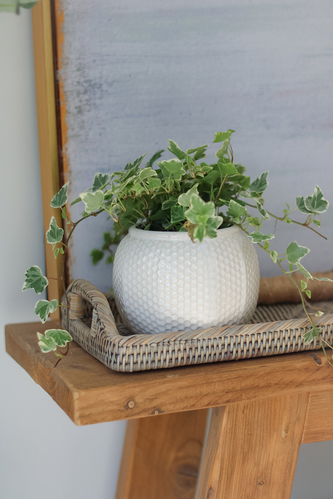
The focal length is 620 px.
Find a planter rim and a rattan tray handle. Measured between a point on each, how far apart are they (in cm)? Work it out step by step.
Planter rim: at (176, 234), depth: about 74.1 cm
Rattan tray handle: at (97, 304), depth: about 75.4 cm
Gap across the image: about 12.9 cm
Depth gap = 75.4 - 74.1 = 1.3 cm
Straight-line distance = sqrt(gap across the image^2 + depth gap^2) = sqrt(12.9^2 + 1.3^2) = 13.0 cm
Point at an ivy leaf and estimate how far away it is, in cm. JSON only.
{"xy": [54, 233], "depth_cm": 74.3}
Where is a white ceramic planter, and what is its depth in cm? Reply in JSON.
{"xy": [185, 280], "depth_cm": 72.9}
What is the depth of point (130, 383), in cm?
66.7
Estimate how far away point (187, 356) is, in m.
0.708
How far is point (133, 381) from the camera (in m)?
0.672
